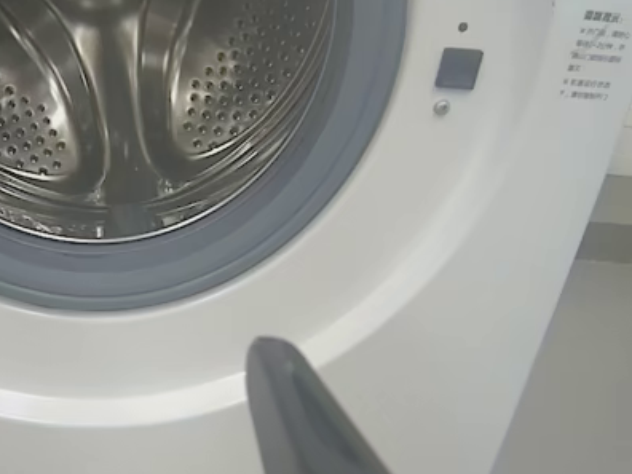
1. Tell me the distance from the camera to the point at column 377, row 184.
50.0 centimetres from the camera.
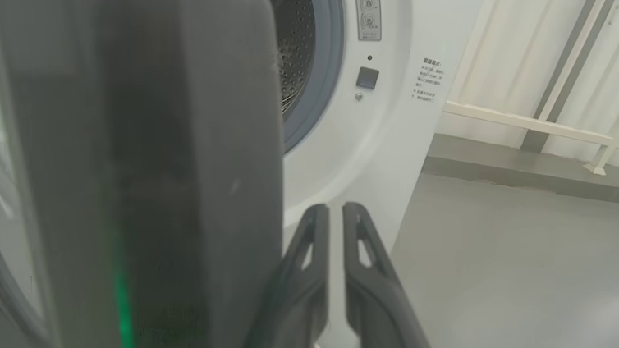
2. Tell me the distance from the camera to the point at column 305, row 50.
43.5 centimetres from the camera.
